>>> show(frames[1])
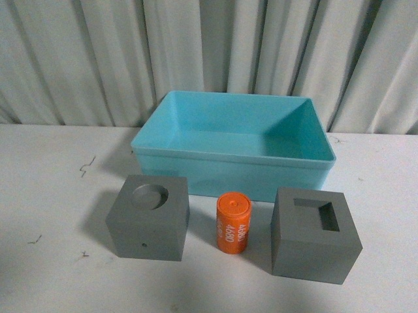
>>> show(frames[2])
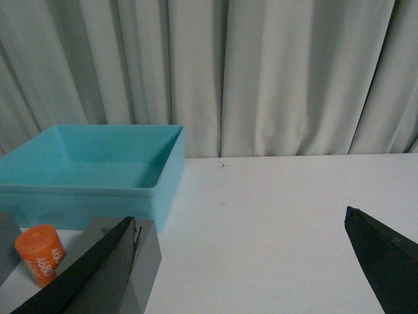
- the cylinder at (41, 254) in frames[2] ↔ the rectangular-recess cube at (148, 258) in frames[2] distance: 0.133 metres
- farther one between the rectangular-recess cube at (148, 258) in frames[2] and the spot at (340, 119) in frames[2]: The spot at (340, 119) in frames[2]
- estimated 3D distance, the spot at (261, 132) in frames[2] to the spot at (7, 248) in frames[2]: 0.521 metres
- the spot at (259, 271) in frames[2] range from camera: 0.377 metres
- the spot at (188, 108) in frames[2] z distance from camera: 0.576 metres
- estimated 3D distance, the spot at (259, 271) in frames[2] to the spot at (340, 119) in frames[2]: 0.405 metres
